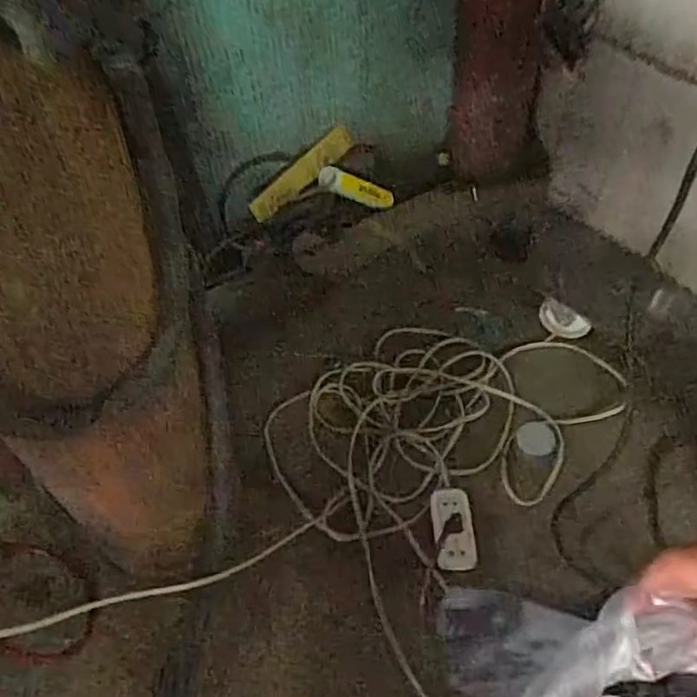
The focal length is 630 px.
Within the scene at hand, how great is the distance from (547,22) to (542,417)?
0.783 m

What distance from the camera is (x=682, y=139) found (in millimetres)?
744

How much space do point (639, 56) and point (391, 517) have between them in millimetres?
698

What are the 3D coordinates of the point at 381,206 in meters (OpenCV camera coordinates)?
(0.076, -0.323, 1.444)

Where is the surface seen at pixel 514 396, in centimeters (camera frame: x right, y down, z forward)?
(29.1, 8.4, 111.0)

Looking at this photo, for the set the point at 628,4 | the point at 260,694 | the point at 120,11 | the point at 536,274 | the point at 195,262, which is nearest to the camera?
the point at 628,4

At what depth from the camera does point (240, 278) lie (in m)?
1.350

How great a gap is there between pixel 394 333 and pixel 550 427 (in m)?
0.321

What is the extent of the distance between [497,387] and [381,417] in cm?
22.0

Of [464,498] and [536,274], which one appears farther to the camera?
[536,274]

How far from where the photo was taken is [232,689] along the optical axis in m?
0.885

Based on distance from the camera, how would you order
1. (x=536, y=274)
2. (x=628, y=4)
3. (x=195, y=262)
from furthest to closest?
(x=195, y=262) → (x=536, y=274) → (x=628, y=4)

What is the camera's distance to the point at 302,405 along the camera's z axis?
110.7cm

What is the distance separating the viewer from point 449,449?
1041 millimetres

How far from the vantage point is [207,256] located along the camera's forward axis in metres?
1.310

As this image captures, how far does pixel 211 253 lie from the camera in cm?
130.9

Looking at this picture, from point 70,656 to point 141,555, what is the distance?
15.2 centimetres

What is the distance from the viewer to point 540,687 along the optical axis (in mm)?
486

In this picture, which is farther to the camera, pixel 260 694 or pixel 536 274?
pixel 536 274

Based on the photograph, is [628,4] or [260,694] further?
[260,694]

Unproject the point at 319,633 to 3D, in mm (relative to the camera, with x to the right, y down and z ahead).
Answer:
(-43, 422, 938)

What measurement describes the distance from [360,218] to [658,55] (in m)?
0.742

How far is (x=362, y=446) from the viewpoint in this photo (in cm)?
103.1
